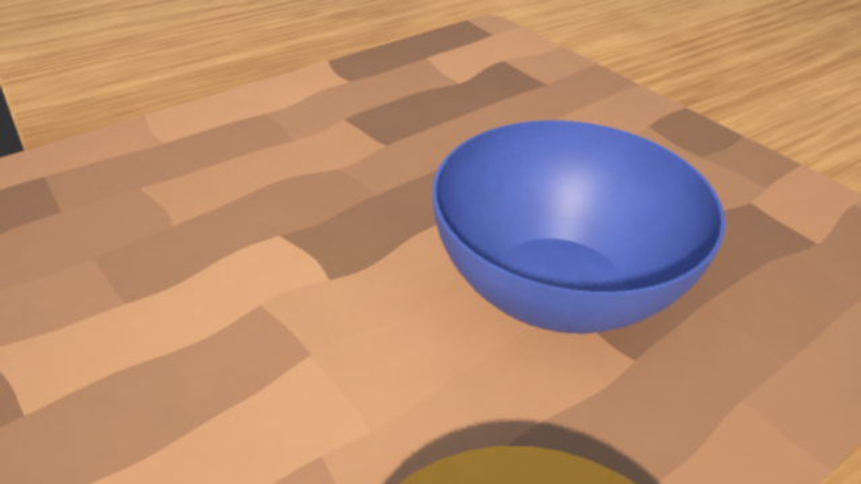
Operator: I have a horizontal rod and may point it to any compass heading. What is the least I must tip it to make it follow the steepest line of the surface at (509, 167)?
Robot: 66 deg
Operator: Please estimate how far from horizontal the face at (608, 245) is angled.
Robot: 43 deg
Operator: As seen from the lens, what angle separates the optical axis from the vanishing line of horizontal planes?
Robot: 40 deg
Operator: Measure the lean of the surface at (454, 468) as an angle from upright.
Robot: 90 deg
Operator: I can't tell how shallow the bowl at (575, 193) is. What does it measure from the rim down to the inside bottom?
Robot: 0.044 m
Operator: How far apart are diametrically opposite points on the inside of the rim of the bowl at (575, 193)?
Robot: 0.102 m
